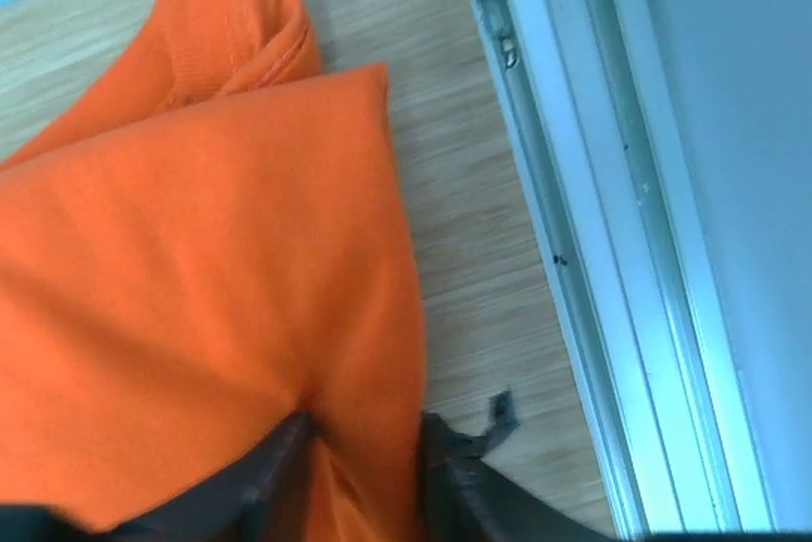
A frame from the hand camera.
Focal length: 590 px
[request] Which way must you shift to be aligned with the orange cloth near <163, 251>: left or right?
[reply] left
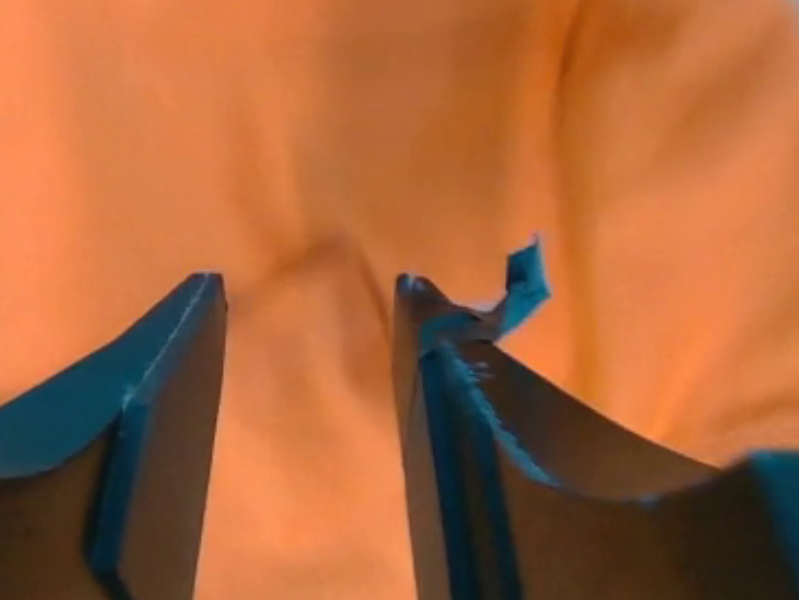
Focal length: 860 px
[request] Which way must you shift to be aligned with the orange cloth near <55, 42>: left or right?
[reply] left
